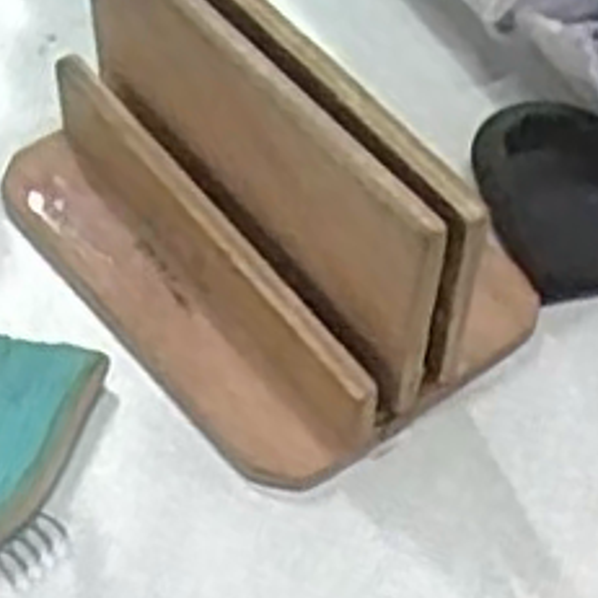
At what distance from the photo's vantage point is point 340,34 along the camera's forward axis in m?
0.692

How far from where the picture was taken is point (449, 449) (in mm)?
548

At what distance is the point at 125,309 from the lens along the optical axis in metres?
0.571

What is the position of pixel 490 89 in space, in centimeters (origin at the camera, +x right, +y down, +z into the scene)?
(8.6, -9.4, 65.2)

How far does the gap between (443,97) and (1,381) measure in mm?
245

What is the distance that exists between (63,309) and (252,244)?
8.4cm

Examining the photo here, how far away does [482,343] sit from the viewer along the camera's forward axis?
1.856 feet

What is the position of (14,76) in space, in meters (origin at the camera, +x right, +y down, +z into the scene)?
(-0.127, -0.099, 0.642)

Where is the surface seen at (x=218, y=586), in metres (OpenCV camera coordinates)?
(-0.028, 0.101, 0.513)

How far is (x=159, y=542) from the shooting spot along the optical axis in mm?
521

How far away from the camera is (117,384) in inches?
21.98

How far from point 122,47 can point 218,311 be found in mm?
111

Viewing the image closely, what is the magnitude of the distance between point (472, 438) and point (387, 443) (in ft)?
0.110

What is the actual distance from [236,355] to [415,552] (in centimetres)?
10.0

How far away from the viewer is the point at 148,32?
1.786 feet

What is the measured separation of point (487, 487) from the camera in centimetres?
53.9

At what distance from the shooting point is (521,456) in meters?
0.546
